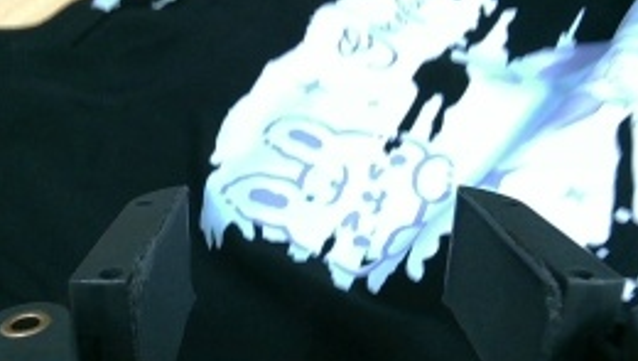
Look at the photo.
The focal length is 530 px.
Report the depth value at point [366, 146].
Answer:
Roughly 0.210 meters
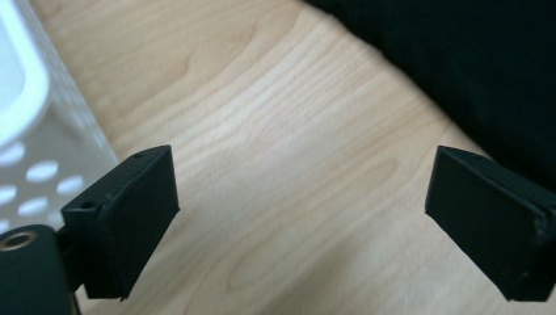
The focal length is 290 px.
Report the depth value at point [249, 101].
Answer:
Roughly 0.174 meters
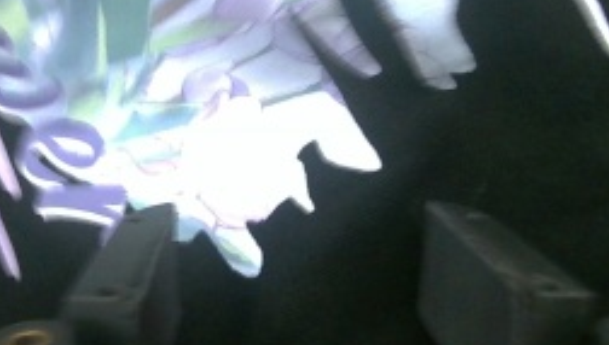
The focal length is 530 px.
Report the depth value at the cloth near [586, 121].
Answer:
Roughly 0.114 meters
